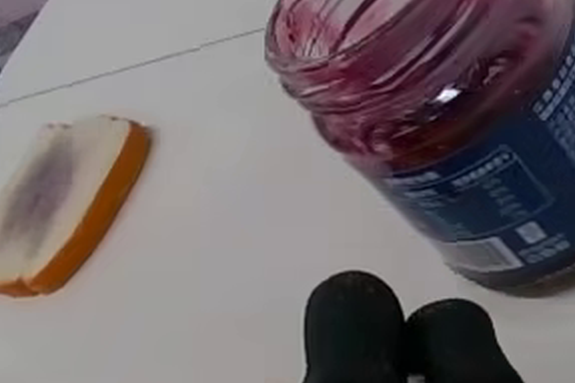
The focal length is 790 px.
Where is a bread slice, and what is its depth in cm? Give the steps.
Position in the image: (51, 219)
Endpoints: (4, 293), (111, 117)
Size in pixels = √((111 − 4)² + (293 − 117)²) = 206 px
Real size ≈ 10.7 cm
Distance from the camera = focal length × real size ÷ size in pixels = 790 × 10.7 ÷ 206 = 41.0 cm
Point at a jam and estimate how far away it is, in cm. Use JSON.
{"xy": [441, 55], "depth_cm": 14.5}
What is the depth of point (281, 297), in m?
0.258
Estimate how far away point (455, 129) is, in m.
0.151
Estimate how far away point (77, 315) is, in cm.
34.8
